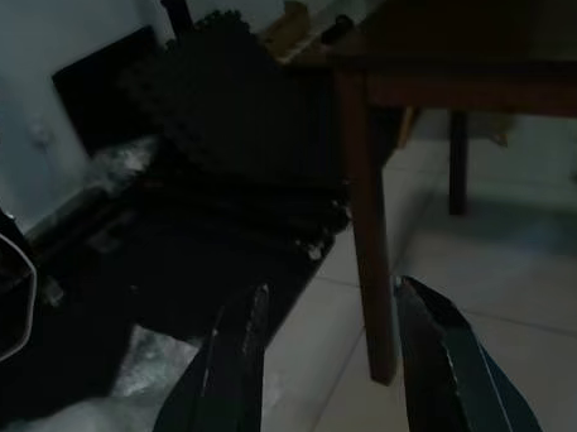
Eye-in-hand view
Which one is closer up, the surface at <130, 346> or the surface at <375, 215>?
[A] the surface at <130, 346>
[B] the surface at <375, 215>
B
How far from the camera would you say the surface at <364, 164> is?
[A] 77.6cm
[B] 162.0cm
A
distance from the surface at <130, 346> to the surface at <375, 215>?
[A] 124.6cm
[B] 57.6cm
B
depth of the surface at <72, 427>
[A] 21.1cm
[B] 38.3cm
[C] 69.7cm
C
Checking: how far is the surface at <364, 231> from my camera right now?
[A] 199.5cm
[B] 85.1cm
[C] 130.3cm
B
quick q: the surface at <347, 359> under 200cm from the cam?
[A] No
[B] Yes
B
What distance separates the surface at <352, 209> from the camera?
[A] 83.4cm
[B] 48.2cm
[C] 144.5cm
[D] 27.8cm
A
